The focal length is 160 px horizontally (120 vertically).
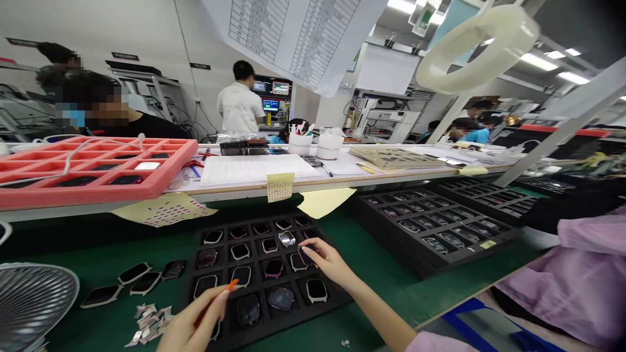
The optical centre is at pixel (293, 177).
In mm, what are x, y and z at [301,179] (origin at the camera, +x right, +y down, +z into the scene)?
(22, 8, 430)

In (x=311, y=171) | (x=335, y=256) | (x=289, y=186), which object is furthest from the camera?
(x=311, y=171)

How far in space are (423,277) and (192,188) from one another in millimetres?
616

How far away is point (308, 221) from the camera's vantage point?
0.528 m

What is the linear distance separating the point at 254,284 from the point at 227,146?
1.654ft

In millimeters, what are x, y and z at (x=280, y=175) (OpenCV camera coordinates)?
(-28, -4, 355)

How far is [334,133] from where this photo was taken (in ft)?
1.787

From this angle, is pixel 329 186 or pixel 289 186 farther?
pixel 329 186

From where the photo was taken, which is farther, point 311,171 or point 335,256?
point 311,171

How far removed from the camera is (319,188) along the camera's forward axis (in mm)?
451

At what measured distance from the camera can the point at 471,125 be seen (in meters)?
1.610

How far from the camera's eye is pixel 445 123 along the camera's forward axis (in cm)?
100.8

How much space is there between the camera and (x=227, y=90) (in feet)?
4.590

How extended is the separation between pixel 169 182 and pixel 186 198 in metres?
0.056

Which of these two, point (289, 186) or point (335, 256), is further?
point (289, 186)

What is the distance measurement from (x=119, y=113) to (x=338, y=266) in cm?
130.8

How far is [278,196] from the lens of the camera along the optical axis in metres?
0.411

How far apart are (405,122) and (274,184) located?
4.037ft

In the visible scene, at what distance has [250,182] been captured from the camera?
382mm

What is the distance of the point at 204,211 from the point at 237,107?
1.514m

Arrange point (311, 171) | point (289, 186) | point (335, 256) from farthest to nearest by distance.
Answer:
point (311, 171) > point (289, 186) > point (335, 256)

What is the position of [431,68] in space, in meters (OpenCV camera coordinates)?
(0.259, -0.270, 0.291)

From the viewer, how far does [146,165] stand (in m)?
0.340
